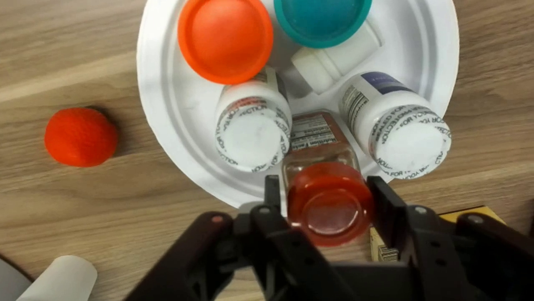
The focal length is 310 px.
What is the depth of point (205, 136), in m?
0.246
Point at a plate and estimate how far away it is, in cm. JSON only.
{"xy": [416, 23], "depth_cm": 20.6}
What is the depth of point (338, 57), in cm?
18.9
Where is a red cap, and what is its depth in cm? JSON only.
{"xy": [331, 205], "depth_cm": 14.6}
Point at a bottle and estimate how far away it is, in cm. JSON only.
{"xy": [401, 133], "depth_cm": 15.8}
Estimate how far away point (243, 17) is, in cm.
16.1
